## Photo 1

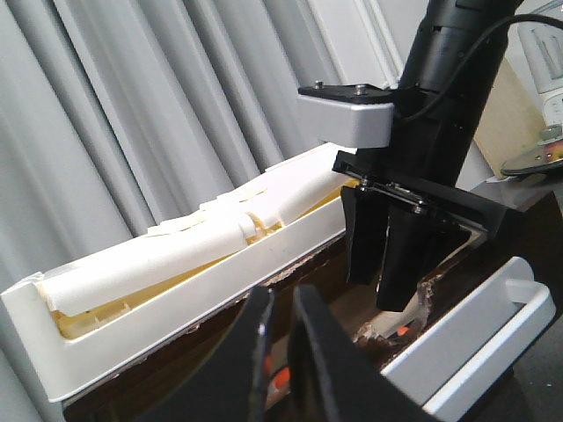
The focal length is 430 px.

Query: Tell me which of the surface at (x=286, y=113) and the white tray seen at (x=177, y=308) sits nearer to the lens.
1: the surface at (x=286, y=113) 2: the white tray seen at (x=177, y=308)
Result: 2: the white tray seen at (x=177, y=308)
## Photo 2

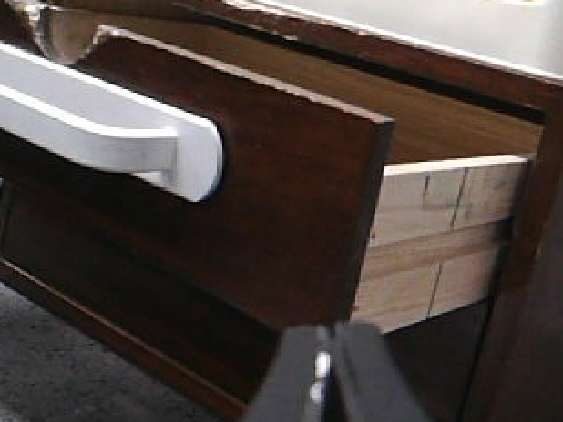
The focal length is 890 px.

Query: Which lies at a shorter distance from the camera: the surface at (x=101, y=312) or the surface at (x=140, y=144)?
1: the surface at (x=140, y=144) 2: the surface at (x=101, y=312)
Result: 1: the surface at (x=140, y=144)
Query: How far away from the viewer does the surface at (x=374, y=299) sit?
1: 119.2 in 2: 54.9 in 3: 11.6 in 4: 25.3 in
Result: 3: 11.6 in
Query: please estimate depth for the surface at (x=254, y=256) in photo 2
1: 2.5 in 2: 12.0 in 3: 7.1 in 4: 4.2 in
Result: 2: 12.0 in
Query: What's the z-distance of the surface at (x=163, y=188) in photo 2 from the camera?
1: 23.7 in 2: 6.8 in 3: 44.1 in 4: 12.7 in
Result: 4: 12.7 in
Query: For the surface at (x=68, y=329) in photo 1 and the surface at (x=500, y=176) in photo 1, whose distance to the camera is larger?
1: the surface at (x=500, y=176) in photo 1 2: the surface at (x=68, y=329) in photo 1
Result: 1: the surface at (x=500, y=176) in photo 1
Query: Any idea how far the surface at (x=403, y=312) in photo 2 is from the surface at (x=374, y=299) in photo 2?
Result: 0.9 in
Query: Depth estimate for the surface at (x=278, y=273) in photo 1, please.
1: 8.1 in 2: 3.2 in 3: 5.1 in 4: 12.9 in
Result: 4: 12.9 in
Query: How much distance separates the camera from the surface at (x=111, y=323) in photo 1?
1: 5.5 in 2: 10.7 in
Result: 2: 10.7 in
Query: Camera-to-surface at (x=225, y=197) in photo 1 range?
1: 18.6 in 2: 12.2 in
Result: 1: 18.6 in
